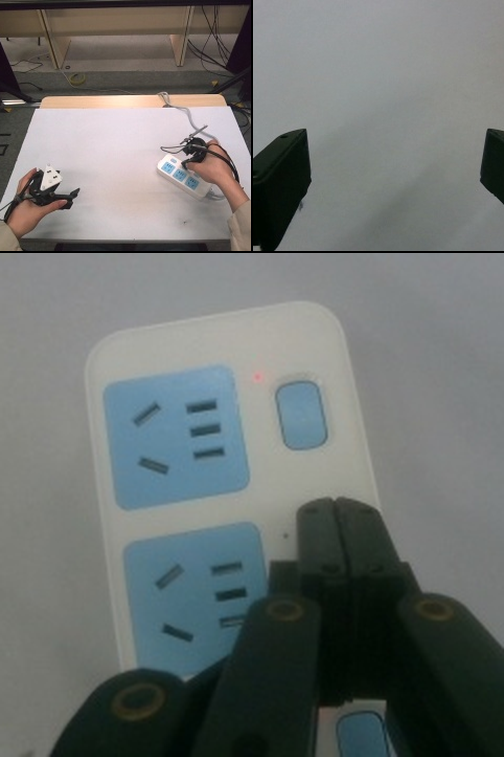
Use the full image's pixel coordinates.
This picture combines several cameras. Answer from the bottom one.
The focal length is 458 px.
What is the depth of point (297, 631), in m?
0.066
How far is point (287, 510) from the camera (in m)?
0.115
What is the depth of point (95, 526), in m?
0.144
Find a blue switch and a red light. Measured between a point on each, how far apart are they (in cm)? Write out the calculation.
Blue switch: at (301, 413), depth: about 11.9 cm
Red light: at (257, 378), depth: about 12.1 cm
Offset across the image: about 1.5 cm
Depth offset = 12.1 - 11.9 = 0.2 cm
Total distance = sqrt(offset across the image^2 + depth offset^2) = sqrt(1.5^2 + 0.2^2) = 1.5 cm
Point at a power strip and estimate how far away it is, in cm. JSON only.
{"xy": [196, 443], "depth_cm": 11.7}
